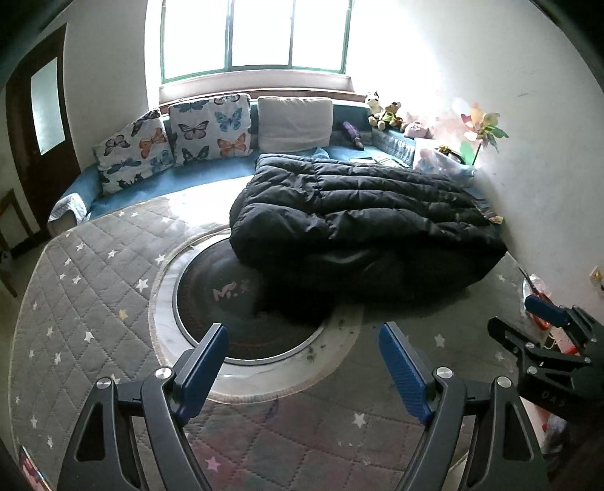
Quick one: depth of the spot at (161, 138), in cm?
128.3cm
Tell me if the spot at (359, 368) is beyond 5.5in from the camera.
yes
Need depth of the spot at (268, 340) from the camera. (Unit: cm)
24.9cm
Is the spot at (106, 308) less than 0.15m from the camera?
no
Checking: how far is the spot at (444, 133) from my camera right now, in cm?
131.7cm
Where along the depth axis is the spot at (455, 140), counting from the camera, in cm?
124.9cm
